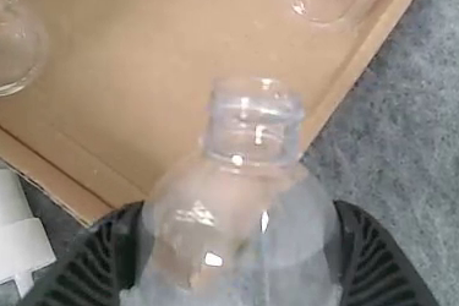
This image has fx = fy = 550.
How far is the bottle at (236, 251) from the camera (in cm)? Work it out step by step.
True size: about 4.6 cm
Opposite edges: (140, 251), (339, 251)
Size in pixels = 339 - 140 = 199 px
Distance = focal length * true size / size in pixels = 550 * 4.6 / 199 = 12.7 cm
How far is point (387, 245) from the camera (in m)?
0.118
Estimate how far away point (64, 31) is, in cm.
21.8
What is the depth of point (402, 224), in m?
0.214
